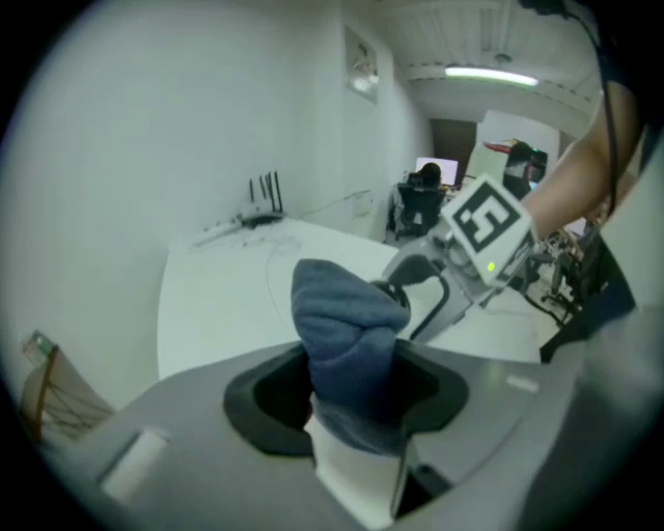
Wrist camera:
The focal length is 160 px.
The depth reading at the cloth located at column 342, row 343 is 3 inches.
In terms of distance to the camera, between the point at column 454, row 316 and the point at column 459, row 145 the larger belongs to the point at column 459, row 145.
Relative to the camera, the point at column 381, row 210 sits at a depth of 65 inches.
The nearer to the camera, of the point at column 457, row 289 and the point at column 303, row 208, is the point at column 457, row 289.
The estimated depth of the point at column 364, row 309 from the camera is 4 inches.
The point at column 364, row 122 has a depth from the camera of 39 inches.
